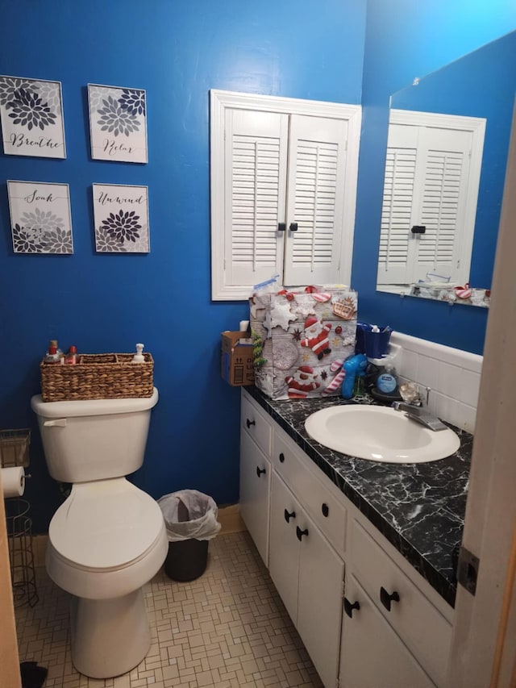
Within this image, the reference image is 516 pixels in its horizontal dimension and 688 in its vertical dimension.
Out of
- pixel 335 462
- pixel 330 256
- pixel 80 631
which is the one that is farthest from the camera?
pixel 330 256

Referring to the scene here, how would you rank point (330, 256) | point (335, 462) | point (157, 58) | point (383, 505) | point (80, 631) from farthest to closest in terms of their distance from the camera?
1. point (330, 256)
2. point (157, 58)
3. point (80, 631)
4. point (335, 462)
5. point (383, 505)

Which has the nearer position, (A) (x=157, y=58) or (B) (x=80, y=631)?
(B) (x=80, y=631)

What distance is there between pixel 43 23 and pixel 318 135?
1.16m

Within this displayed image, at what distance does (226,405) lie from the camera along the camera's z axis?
2.17 metres

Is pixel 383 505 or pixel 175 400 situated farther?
pixel 175 400

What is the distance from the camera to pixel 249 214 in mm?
2012

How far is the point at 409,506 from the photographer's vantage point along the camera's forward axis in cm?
101

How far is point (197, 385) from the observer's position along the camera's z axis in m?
2.11

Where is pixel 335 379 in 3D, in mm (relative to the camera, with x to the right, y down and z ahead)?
(313, 143, 1787)

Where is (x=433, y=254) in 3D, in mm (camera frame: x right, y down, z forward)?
(633, -323, 1601)

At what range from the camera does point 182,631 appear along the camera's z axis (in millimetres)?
1688

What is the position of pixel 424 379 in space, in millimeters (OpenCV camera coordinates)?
(612, 130, 1631)

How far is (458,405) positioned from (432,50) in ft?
4.20

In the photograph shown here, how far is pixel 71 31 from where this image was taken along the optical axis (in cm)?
168

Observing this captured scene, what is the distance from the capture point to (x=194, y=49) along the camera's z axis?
1816 mm

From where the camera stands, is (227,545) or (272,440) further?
(227,545)

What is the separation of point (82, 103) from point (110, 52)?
0.75 feet

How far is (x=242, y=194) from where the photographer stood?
1.98 metres

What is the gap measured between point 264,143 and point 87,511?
5.46 ft

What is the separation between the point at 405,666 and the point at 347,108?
2069 millimetres

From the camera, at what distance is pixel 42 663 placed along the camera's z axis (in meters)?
1.54

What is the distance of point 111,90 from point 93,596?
1.82m
